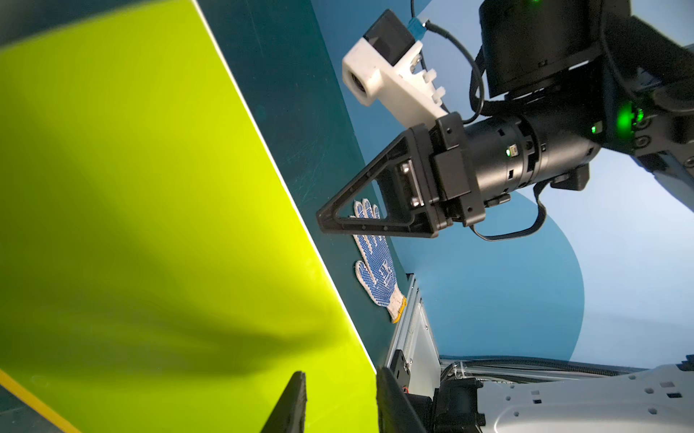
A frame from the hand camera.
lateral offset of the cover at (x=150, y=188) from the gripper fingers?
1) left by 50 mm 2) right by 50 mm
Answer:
1) left by 50 mm
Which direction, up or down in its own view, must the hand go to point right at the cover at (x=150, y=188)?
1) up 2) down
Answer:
1) up
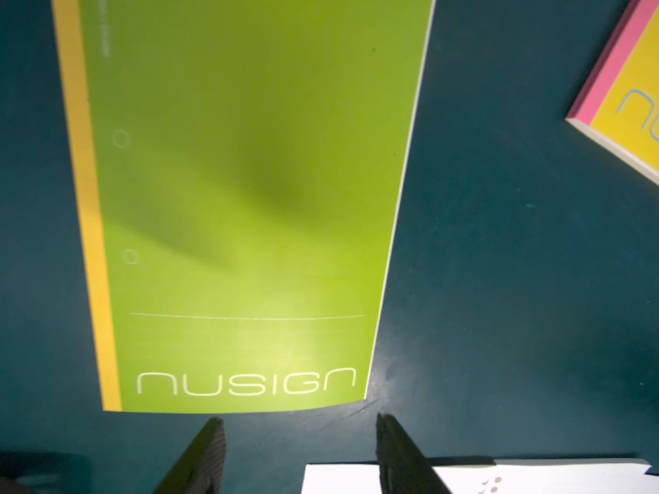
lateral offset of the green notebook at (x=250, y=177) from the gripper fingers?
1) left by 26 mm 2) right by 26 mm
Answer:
1) left by 26 mm
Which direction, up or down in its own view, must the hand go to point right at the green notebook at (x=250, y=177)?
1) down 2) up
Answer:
2) up
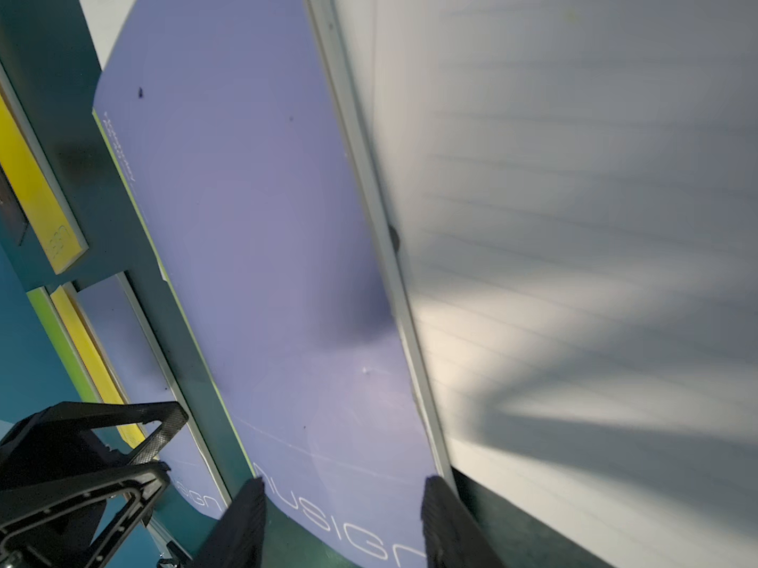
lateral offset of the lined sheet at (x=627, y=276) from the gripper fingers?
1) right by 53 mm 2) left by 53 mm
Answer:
1) right by 53 mm
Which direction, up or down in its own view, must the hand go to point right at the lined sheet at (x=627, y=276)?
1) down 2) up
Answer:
2) up
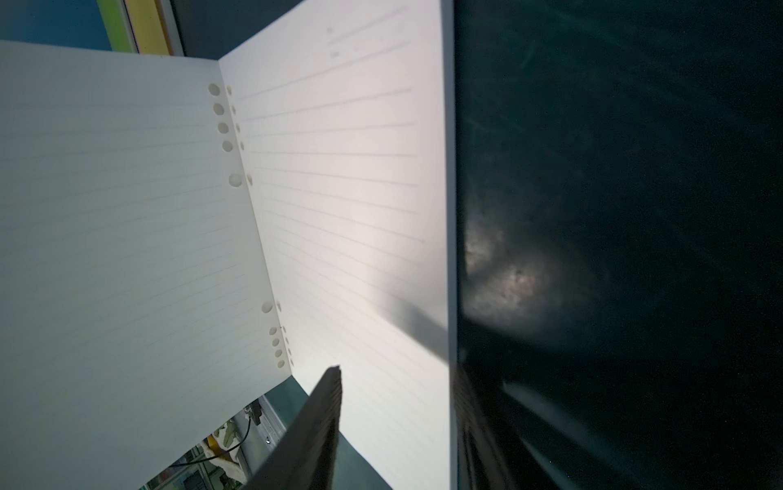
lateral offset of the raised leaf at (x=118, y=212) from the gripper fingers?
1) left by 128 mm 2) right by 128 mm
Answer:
1) left by 128 mm
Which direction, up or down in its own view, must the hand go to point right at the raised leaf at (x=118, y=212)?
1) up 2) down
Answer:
1) up
